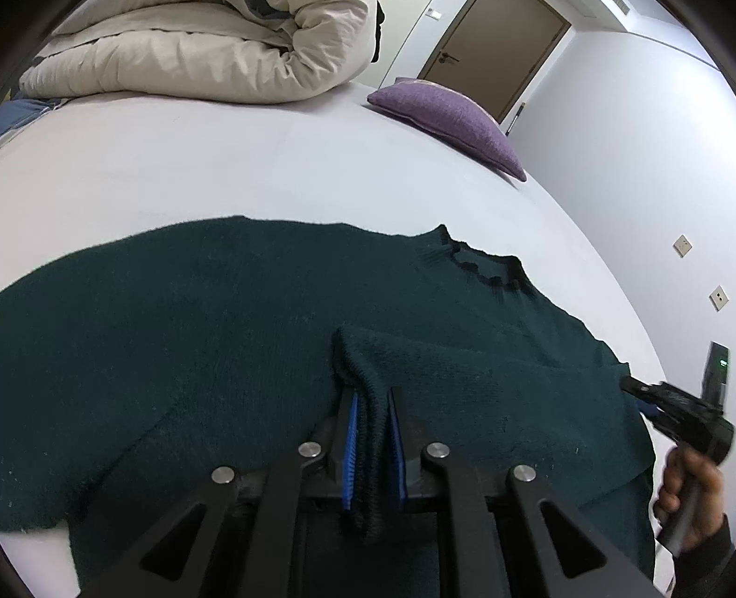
the purple pillow at <454, 119> range from camera (metres) = 0.58
sensor-to-cuff at <360, 371> distance (metres) = 0.14
further back: the bed at <230, 175> or the dark green sweater at <183, 348> = bed
lens-to-point <230, 263> distance (metres) = 0.15
depth to point <243, 215> (metres) = 0.18
point <270, 547> depth value (metres) = 0.04
camera-to-point <186, 257> distance (metres) = 0.14
Distance (the cuff at <360, 371>, the dark green sweater at <183, 348>) (metres) = 0.09
